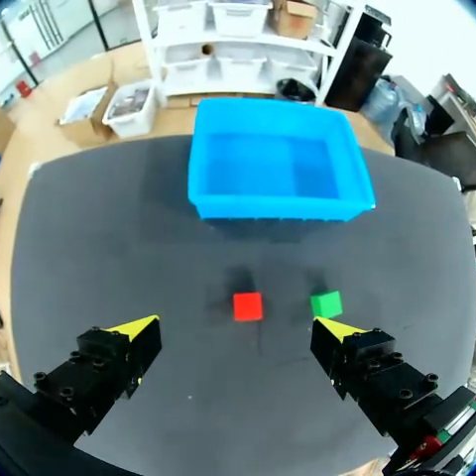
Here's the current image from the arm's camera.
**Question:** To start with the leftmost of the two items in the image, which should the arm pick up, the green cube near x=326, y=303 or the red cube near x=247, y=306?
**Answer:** the red cube

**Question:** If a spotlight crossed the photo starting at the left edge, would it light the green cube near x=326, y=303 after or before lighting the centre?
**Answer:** after

